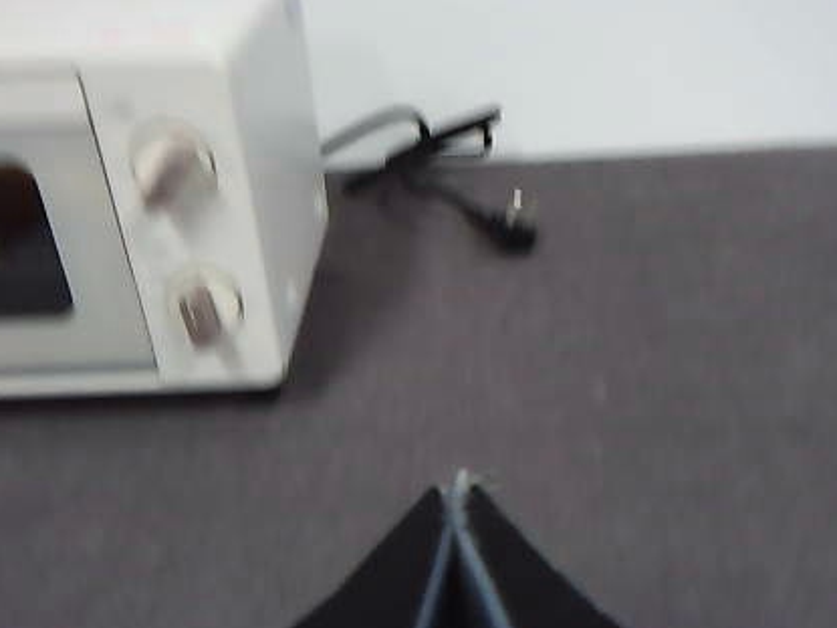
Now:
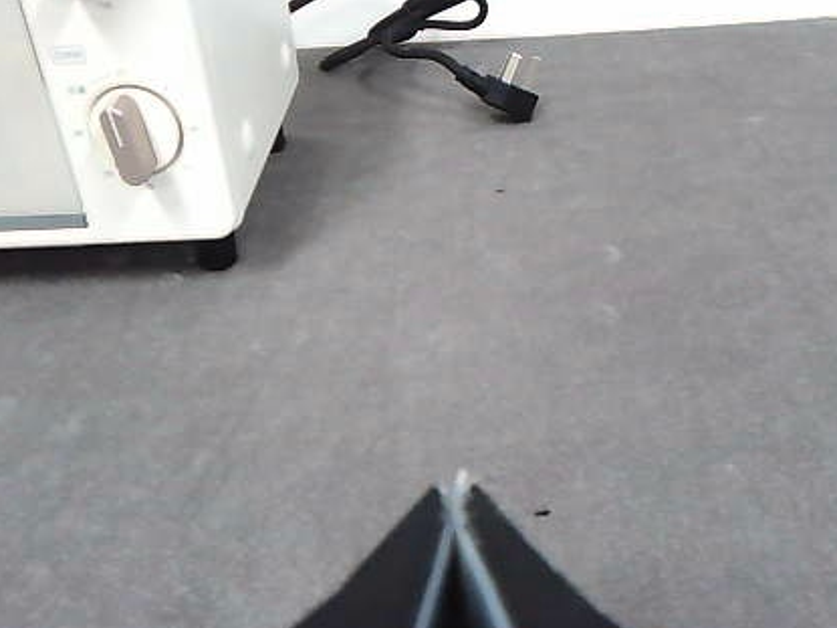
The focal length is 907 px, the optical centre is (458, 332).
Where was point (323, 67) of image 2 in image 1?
[347, 191]
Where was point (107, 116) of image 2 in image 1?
[184, 299]
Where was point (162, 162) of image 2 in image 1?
[224, 325]
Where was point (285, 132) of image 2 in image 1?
[317, 270]
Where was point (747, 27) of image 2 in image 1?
[723, 154]
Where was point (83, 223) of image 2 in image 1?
[156, 375]
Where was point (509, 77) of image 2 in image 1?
[511, 220]
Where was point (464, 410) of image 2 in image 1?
hidden
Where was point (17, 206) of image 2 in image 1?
[100, 358]
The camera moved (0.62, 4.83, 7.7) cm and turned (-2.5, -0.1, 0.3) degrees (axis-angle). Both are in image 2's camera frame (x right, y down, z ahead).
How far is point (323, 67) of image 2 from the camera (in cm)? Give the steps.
Same point in image 1: (347, 191)
Lens distortion: small
With the camera's turn undone = (347, 191) rotated by (2.5, 0.1, -0.3) degrees = (347, 151)
Shift in y = 151 - 67 = 84 px
Pixels from centre = 151 - 332 = -181 px
Depth = (focal length · move down - pixels from centre · move ahead) / shift = (907 · 4.83 - (-181) · 7.7) / 84 = (4380.81 - (-1393.7)) / 84 = 5774.51 / 84 = 68.7 cm
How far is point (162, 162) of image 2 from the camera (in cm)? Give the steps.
Same point in image 1: (224, 325)
Lens distortion: small
With the camera's turn undone = (224, 325) rotated by (2.5, 0.1, -0.3) degrees = (225, 287)
Shift in y = 287 - 162 = 125 px
Pixels from centre = 287 - 332 = -45 px
Depth = (focal length · move down - pixels from centre · move ahead) / shift = (907 · 4.83 - (-45) · 7.7) / 125 = (4380.81 - (-346.5)) / 125 = 4727.31 / 125 = 37.8 cm
